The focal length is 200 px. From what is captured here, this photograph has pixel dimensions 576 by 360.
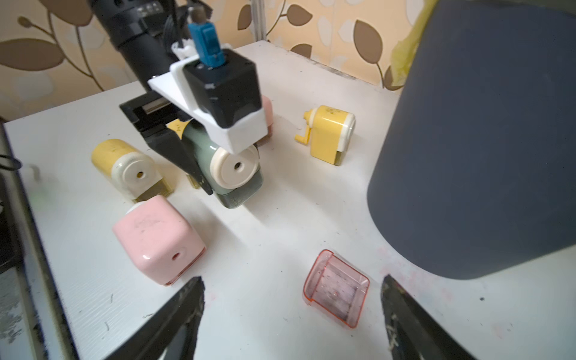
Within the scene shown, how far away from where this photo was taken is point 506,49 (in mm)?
110

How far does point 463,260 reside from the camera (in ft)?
0.716

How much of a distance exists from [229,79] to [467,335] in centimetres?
32.5

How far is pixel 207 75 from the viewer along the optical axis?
106mm

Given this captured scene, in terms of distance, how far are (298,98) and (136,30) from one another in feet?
1.342

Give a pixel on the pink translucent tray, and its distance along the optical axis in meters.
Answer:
(337, 288), 0.245 meters

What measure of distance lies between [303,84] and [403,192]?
1.488 ft

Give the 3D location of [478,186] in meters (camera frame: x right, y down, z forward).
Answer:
(0.143, 0.007, 0.155)

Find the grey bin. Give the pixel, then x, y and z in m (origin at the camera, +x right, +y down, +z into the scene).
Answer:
(467,139), at (0.125, -0.025, 0.144)

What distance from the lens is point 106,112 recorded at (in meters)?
0.457

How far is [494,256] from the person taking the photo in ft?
0.639

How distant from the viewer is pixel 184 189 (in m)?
0.329

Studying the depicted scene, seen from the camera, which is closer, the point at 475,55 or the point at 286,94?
the point at 475,55

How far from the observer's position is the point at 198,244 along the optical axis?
225 millimetres

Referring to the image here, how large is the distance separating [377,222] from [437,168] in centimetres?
13.3

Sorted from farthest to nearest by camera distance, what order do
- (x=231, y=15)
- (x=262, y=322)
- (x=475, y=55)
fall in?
(x=231, y=15), (x=262, y=322), (x=475, y=55)

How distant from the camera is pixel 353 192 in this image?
33.6 centimetres

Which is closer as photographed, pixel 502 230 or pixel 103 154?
pixel 502 230

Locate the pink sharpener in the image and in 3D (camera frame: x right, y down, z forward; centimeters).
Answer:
(155, 240), at (-13.3, 5.7, 19.5)

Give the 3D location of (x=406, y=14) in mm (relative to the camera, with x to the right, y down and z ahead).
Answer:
(260, -346, 461)

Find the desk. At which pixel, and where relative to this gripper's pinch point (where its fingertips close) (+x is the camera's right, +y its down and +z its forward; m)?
(280, 224), offset (-0.018, 0.014, 0.200)
